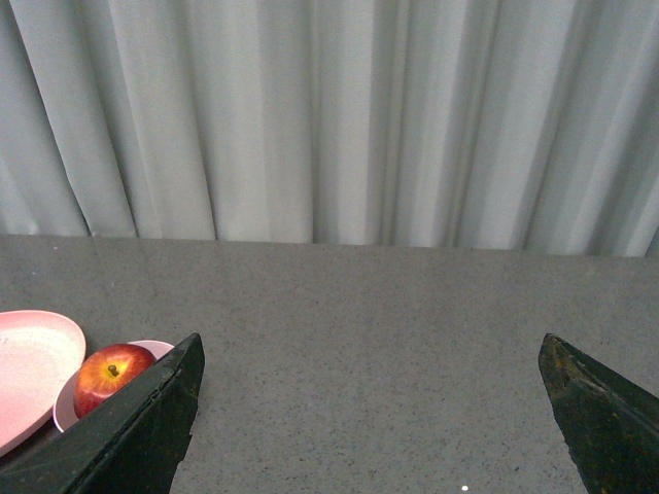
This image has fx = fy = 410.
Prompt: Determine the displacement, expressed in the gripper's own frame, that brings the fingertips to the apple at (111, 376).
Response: 200 millimeters left / 203 millimeters down / 177 millimeters forward

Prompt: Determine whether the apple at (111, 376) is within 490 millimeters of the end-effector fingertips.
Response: yep

